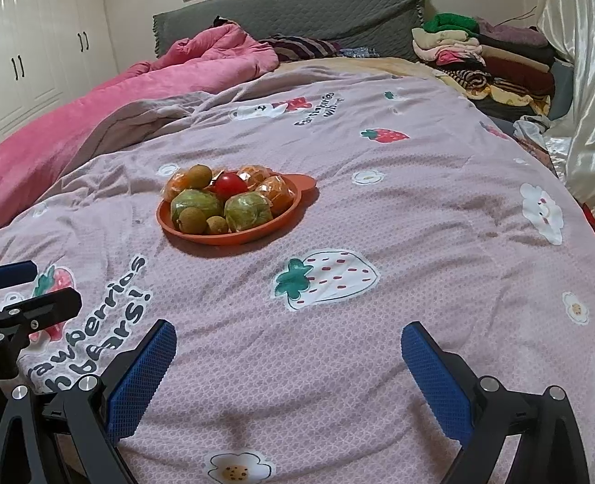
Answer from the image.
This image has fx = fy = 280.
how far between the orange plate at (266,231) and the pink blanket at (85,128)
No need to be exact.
About 489 millimeters
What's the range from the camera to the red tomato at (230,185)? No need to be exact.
About 263 millimeters
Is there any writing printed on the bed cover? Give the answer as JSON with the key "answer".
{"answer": "yes"}
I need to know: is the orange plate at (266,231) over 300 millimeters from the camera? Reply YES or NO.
NO
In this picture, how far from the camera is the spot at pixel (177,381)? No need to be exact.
About 148 millimeters
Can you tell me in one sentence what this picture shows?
A robot gripper with blue pads reaches over a bed with a strawberry-patterned cover, where a plate of fruit and plastic-wrapped produce sits, with a pink blanket and a pile of folded fabrics behind.
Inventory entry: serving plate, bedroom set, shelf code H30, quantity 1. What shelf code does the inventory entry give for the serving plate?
The shelf code given for the serving plate is H30.
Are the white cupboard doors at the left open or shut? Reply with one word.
Shut
